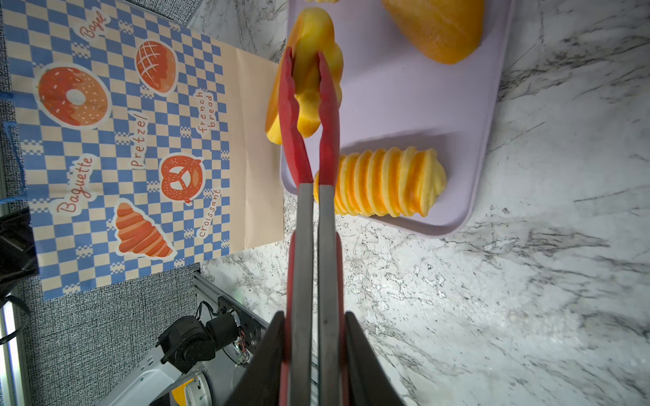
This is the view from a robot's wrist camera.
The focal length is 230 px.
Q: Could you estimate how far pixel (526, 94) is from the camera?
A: Around 17.4 centimeters.
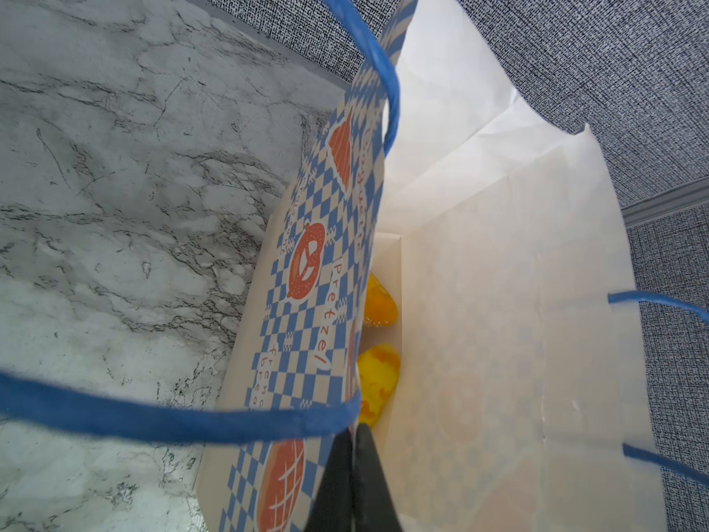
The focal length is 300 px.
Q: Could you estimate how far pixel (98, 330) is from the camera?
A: Around 25.2 centimeters.
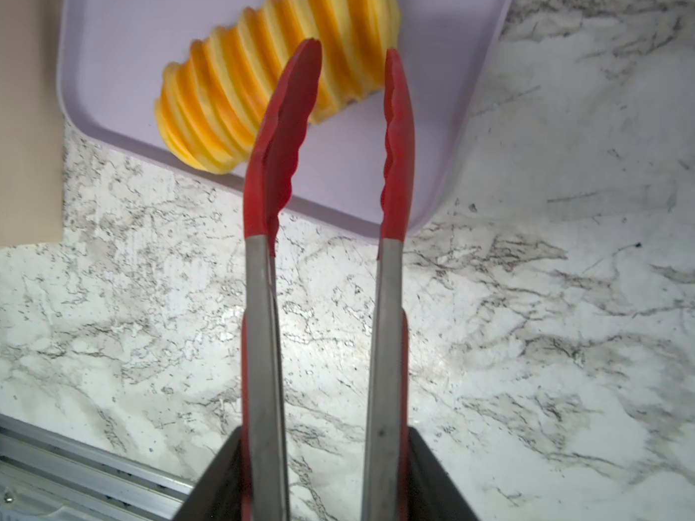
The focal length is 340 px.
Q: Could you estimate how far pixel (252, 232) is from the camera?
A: Around 8.7 centimeters.
